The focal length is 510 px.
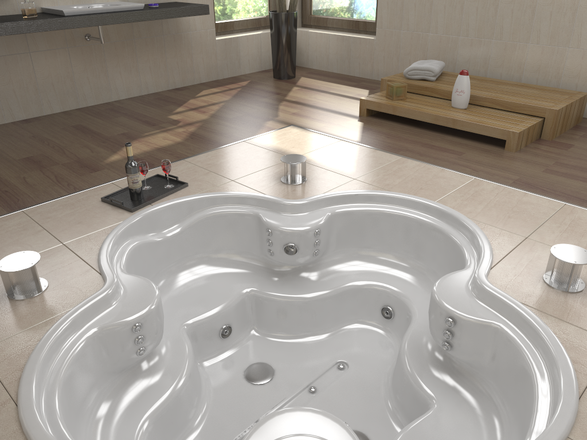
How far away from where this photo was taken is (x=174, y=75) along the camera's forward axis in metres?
4.95

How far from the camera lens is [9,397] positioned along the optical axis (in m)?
1.51

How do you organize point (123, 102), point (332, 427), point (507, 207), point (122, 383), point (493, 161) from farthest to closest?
point (123, 102)
point (493, 161)
point (507, 207)
point (122, 383)
point (332, 427)

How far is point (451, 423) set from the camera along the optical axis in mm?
1896

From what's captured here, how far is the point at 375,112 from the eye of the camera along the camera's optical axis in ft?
13.6

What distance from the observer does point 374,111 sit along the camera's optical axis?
4.13 meters

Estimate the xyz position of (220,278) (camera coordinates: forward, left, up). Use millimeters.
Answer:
(2755, 396, -318)

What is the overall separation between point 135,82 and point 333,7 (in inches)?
91.7

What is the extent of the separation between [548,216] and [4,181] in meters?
2.99

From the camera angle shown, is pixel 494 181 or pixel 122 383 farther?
pixel 494 181

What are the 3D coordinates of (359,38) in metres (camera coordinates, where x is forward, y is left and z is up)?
(5.22, -0.67, 1.86)

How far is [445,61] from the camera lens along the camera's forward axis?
4642 millimetres

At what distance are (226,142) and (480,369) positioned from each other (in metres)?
2.26

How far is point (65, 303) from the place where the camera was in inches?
75.7

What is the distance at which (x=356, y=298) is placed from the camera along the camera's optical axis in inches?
107

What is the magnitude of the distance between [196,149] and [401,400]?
2.09 meters

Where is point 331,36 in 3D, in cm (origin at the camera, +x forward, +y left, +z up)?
(546, -41, 197)

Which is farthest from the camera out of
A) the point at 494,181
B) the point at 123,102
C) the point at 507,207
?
the point at 123,102

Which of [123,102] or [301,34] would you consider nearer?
[123,102]

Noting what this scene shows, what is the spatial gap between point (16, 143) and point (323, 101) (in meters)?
2.46

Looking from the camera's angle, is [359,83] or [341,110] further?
[359,83]

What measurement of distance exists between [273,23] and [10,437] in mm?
4513

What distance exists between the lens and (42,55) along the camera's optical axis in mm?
4044
